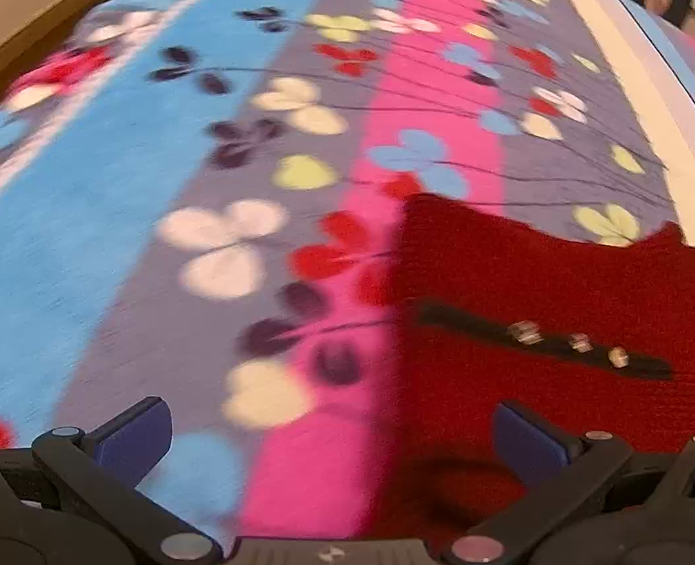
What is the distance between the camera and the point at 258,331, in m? approx. 0.243 m
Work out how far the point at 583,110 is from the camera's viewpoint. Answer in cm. approx. 47.6 cm
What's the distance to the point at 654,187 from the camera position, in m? approx. 0.424 m
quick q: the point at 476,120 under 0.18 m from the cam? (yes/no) no
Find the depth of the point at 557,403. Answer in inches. approx. 8.4 in
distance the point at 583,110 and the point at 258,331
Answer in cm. approx. 43.7 cm
